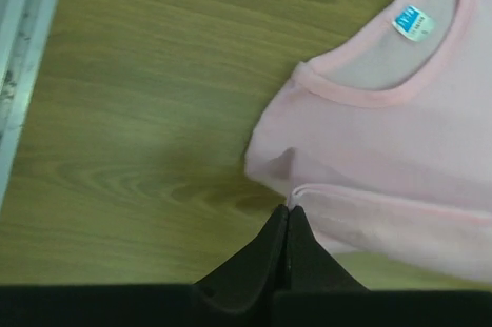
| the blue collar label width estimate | 26mm |
